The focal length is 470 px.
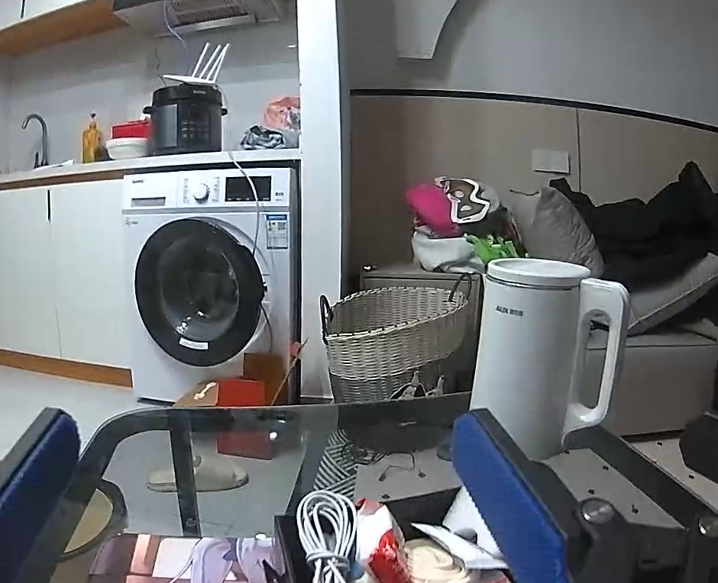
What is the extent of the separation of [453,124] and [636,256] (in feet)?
3.151

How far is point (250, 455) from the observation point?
0.549 m

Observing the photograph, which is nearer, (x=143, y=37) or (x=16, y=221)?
(x=16, y=221)

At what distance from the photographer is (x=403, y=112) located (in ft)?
6.267

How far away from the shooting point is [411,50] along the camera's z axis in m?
1.819

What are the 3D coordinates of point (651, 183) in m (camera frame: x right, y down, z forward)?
(1.442, -0.489, 1.903)

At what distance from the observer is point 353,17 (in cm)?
182.0

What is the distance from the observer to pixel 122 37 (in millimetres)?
1884

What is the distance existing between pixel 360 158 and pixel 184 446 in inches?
63.07

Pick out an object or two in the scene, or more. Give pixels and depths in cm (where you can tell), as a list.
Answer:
- white kettle (545, 355): 49.6 cm
- coiled white cable (330, 550)
- wicker basket (392, 339): 122.6 cm
- washing machine (209, 297): 152.7 cm

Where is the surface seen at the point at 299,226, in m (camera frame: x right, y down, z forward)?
(-0.189, -0.208, 1.477)

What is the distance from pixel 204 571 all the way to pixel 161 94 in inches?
62.71

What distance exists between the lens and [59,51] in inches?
74.62

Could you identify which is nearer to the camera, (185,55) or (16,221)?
(16,221)

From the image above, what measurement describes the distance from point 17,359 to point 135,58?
157.2cm

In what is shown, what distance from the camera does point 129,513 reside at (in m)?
0.404

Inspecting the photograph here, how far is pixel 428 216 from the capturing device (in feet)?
5.447

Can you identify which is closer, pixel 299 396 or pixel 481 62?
pixel 299 396
